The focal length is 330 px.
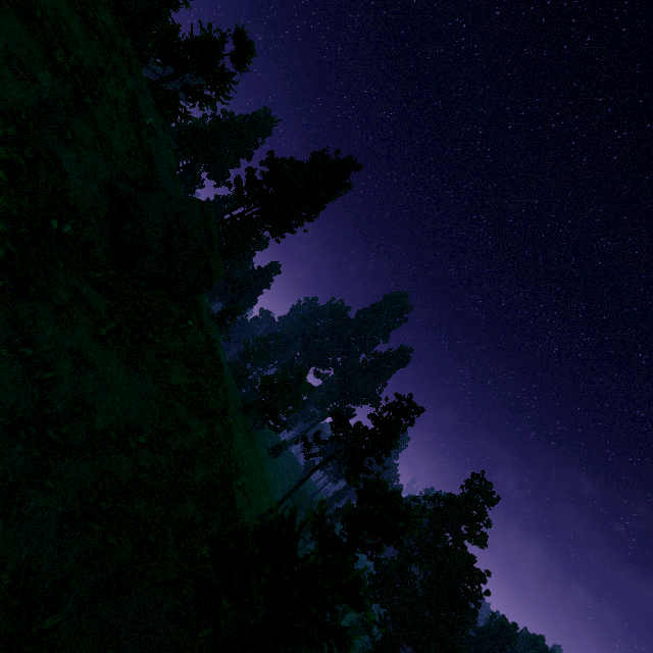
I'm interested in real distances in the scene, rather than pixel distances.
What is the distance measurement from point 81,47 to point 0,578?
14092 millimetres

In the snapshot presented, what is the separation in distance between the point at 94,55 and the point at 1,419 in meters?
11.4

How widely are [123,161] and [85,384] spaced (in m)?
8.35

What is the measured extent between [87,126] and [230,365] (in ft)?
212

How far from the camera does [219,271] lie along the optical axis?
16.2 meters

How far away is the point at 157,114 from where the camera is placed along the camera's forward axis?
16.6 m

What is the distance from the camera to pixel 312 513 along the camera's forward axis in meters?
9.35

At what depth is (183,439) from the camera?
41.2 ft

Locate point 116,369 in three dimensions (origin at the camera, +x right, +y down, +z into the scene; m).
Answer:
(-6.47, 1.34, 10.07)

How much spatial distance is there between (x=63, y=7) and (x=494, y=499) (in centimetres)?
7921

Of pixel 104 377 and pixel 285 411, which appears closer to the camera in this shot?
pixel 104 377

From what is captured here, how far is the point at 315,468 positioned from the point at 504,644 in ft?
275

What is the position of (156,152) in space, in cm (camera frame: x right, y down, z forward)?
(-834, -854, 1603)

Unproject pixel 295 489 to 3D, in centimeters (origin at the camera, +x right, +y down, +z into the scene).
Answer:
(-362, 1894, 3800)

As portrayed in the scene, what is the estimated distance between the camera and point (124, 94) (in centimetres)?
1259

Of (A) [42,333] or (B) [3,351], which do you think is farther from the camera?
(A) [42,333]

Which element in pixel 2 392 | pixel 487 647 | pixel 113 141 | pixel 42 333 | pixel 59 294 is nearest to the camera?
pixel 2 392

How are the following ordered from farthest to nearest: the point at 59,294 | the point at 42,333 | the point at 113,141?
1. the point at 113,141
2. the point at 59,294
3. the point at 42,333

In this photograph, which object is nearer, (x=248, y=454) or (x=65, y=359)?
(x=65, y=359)

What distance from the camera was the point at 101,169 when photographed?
10.9m

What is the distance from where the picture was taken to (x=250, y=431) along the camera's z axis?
175ft

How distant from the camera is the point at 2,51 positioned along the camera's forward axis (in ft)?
26.1

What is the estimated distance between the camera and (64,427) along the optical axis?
7.94 meters
